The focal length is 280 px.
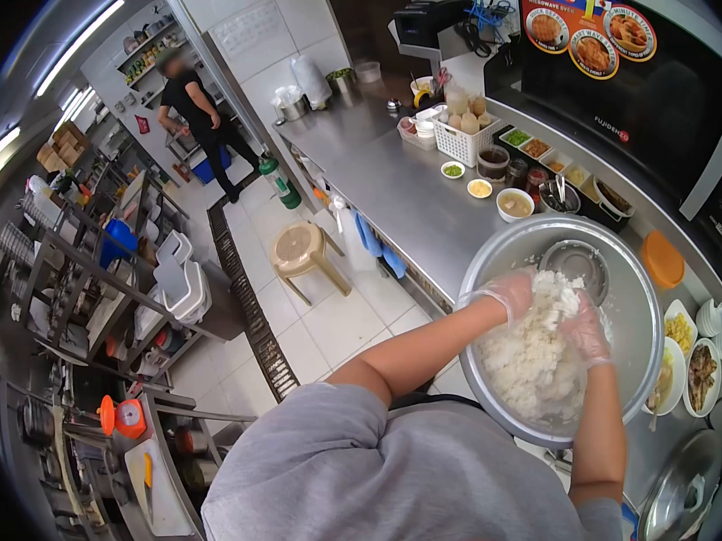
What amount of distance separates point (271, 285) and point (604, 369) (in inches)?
78.04

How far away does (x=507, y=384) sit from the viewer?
0.403m

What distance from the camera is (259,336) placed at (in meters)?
1.781

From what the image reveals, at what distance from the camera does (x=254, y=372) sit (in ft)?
5.428

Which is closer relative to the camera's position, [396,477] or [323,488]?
[323,488]

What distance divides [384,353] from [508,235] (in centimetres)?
32.5

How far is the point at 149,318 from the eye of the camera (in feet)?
4.685

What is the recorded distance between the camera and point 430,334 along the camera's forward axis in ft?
1.193

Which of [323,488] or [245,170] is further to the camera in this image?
[245,170]

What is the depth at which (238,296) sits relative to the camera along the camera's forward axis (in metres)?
2.032

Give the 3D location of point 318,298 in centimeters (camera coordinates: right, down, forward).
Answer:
(-27.7, 17.9, 179.0)

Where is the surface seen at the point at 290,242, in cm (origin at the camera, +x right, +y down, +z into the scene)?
(-38.9, -15.2, 148.3)

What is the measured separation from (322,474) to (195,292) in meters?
1.563

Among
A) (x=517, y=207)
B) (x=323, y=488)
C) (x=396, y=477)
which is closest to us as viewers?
(x=323, y=488)

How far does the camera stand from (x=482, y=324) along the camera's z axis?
358 millimetres

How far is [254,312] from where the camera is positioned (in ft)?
6.252

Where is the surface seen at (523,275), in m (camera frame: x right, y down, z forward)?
(0.263, 0.006, 0.394)

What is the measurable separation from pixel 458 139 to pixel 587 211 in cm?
43.6

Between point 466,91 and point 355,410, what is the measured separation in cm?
91.4

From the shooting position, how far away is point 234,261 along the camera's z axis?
2.198 metres

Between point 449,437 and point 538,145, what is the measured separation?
84.7cm

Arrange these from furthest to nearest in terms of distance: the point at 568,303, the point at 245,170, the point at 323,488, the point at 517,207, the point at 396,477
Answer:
the point at 245,170
the point at 517,207
the point at 568,303
the point at 396,477
the point at 323,488

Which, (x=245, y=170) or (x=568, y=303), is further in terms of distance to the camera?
(x=245, y=170)
